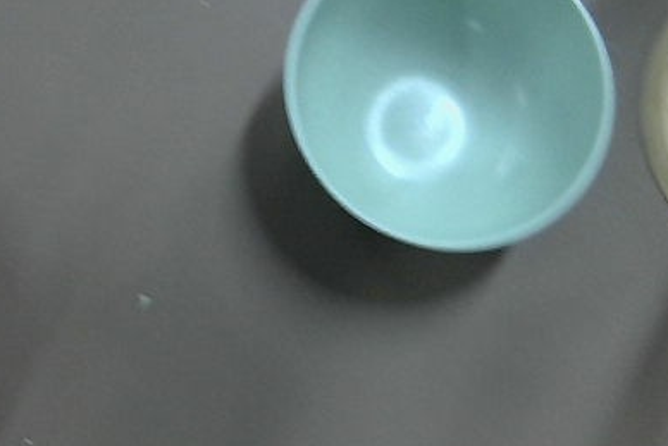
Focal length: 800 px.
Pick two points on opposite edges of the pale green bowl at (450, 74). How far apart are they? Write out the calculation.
Physical span ≈ 13.5 cm
Opposite edges: (284, 90), (613, 90)
Span in pixels = 613 − 284 = 329 px
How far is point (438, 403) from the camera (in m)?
0.37
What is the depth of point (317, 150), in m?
0.34
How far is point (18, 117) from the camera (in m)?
0.38
